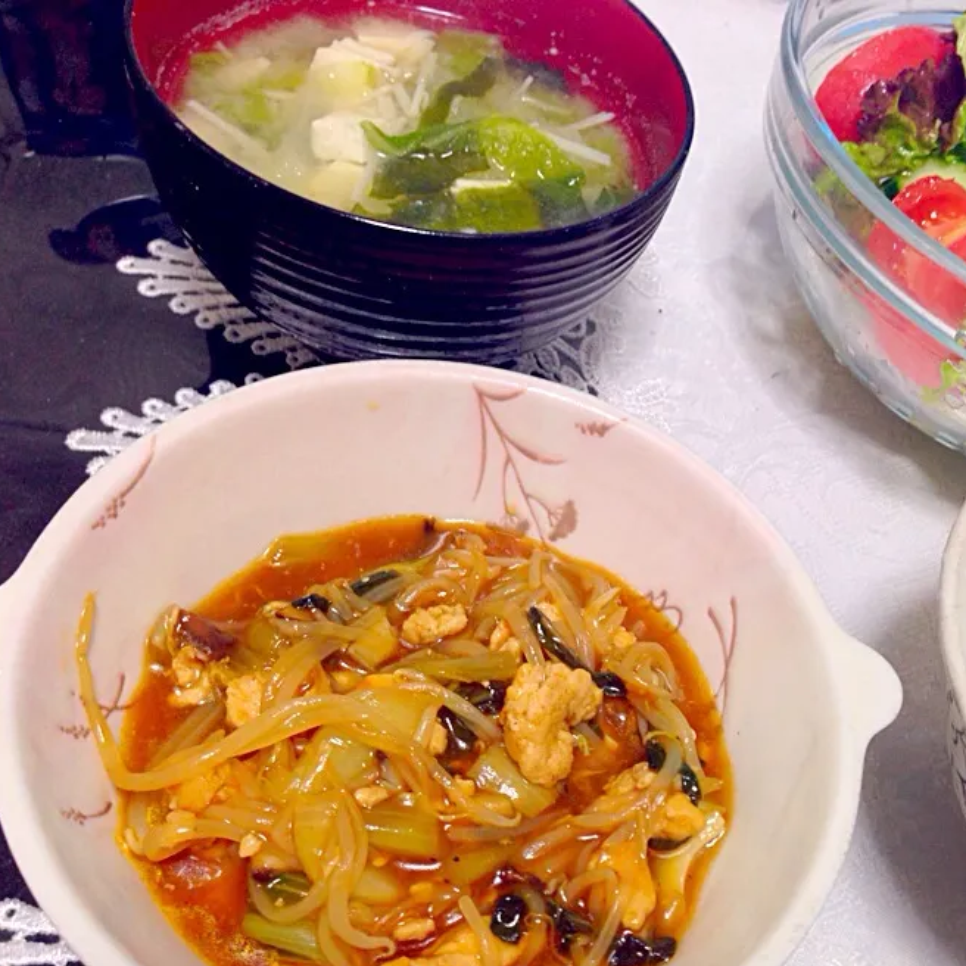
**Question:** What depth does the camera see the tomato wedge @ (929, 277) at? Roughly is fine.
**Answer:** 352 mm

